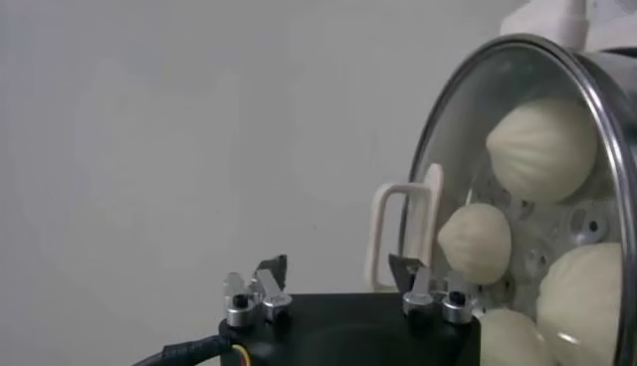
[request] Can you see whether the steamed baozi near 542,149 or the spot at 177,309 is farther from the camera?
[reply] the spot at 177,309
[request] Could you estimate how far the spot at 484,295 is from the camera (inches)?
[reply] approximately 12.9 in
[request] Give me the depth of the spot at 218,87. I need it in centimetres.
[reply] approximately 58.3 cm
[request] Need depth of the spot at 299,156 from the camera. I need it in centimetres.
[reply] approximately 58.5 cm
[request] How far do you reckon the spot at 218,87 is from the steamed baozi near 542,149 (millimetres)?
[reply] approximately 510 mm
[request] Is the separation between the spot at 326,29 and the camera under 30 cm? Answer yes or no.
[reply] no
